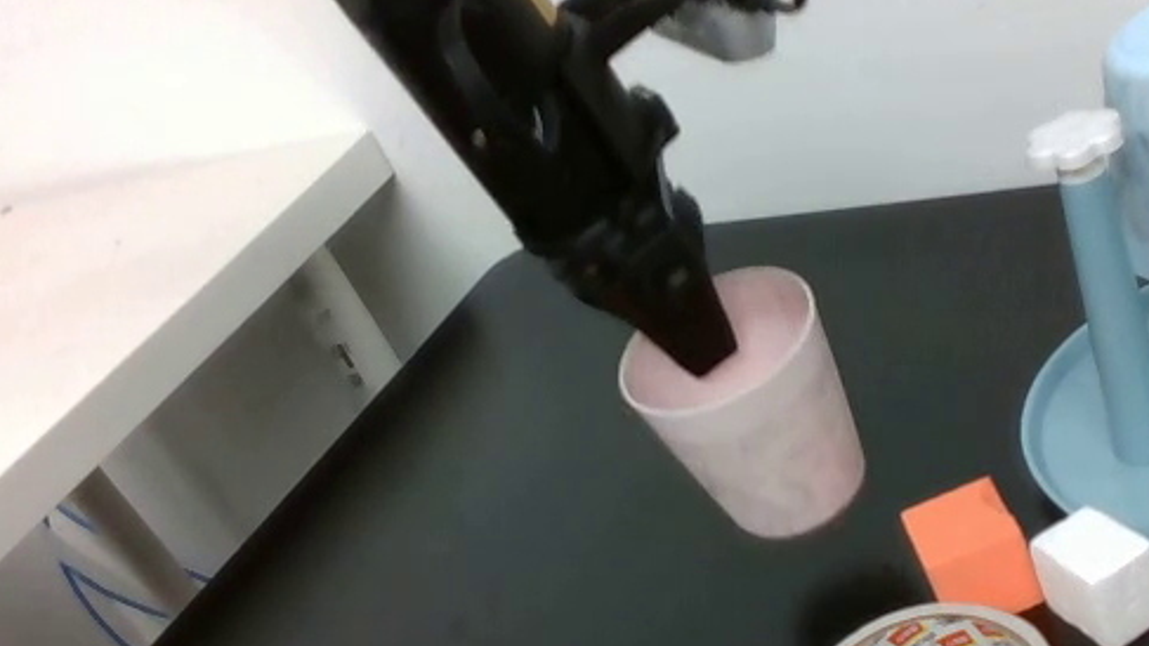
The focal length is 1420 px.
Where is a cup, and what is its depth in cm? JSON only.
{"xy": [756, 418], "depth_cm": 49.2}
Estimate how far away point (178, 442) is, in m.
1.269
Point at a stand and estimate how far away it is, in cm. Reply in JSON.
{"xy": [1128, 498], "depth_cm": 50.0}
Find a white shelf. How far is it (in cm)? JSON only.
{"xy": [114, 328], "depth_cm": 88.7}
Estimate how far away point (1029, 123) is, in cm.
73.8
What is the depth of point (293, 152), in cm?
101.8
